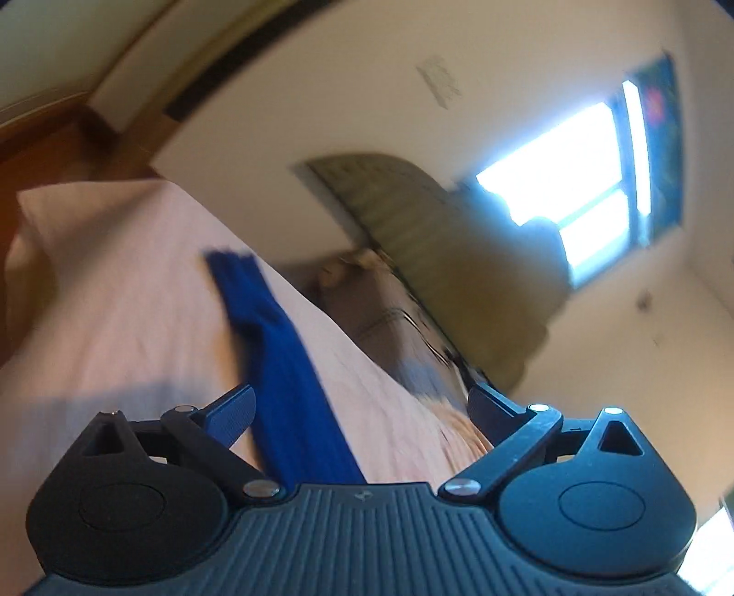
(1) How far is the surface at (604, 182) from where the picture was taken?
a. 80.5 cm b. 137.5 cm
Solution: b
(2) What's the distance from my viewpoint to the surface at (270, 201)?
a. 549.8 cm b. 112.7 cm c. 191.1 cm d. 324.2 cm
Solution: b
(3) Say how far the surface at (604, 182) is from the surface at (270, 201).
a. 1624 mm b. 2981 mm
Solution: a
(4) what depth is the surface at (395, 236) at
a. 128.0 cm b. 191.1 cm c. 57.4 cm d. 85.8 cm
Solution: a
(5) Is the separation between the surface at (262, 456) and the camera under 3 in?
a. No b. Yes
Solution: a
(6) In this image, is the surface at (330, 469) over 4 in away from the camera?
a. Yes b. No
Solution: a
